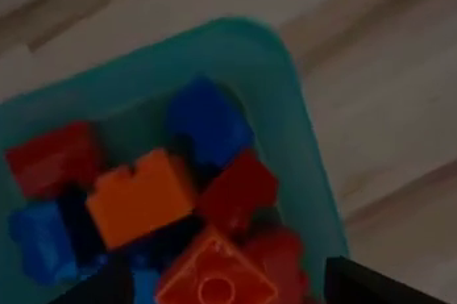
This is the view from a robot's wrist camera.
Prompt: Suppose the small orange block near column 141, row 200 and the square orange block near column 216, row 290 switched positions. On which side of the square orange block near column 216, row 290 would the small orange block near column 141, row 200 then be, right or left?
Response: right

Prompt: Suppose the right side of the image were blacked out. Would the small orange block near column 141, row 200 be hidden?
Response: no

